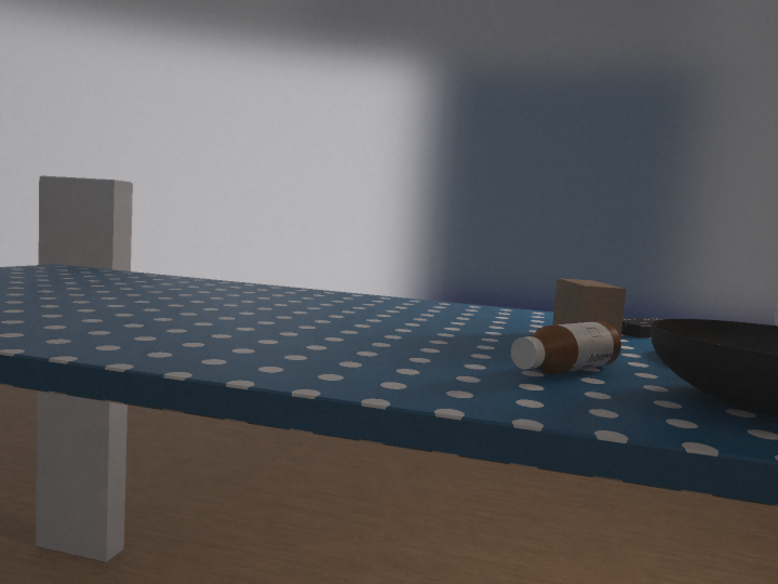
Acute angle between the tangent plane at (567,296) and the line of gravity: 0°
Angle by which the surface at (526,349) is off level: 90°
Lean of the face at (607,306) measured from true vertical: 0°
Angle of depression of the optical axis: 6°
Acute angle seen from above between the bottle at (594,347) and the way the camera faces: 50°
